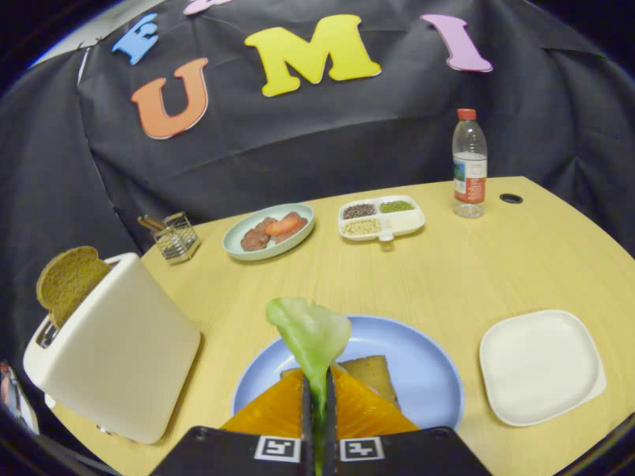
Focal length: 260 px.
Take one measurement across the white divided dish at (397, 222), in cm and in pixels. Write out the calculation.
True size ≈ 16.7 cm
Opposite edges: (337, 226), (423, 212)
Apparent size = √((423 − 337)² + (226 − 212)²) = 87 px
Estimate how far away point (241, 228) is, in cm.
56.7
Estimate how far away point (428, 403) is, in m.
0.17
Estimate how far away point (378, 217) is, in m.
0.47
